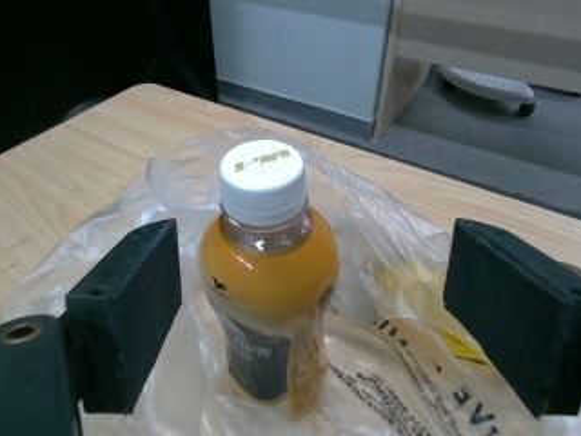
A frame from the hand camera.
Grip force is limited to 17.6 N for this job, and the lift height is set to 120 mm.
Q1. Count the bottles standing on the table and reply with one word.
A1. One

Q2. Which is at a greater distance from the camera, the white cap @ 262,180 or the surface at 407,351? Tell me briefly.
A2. Probably the surface at 407,351.

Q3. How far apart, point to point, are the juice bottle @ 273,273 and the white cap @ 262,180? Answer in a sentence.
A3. They're about 36 mm apart.

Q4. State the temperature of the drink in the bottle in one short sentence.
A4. I can't tell the drink's temperature from the photo.

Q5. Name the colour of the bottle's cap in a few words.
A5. White with gold-coloured print

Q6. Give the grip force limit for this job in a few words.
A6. 17.6 N

